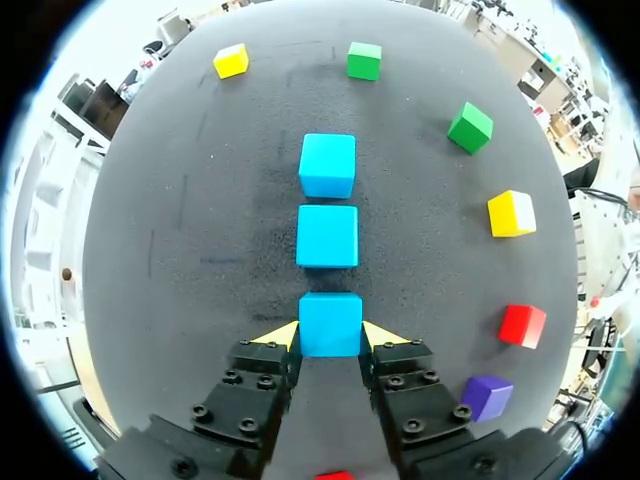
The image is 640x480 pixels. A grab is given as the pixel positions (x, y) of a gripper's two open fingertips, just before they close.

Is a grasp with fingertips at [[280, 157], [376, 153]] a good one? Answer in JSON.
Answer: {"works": true}

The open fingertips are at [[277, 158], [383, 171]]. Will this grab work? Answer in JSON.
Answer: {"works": true}

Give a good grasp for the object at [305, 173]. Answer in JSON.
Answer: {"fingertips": [[288, 172], [367, 175]]}

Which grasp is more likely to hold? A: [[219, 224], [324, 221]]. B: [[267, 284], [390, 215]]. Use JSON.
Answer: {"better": "B", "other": "finger_hits_object"}

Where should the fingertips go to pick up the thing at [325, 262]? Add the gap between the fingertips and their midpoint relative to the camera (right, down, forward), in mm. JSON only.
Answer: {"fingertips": [[283, 241], [370, 244]], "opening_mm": 52, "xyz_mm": [-2, -1, 125]}

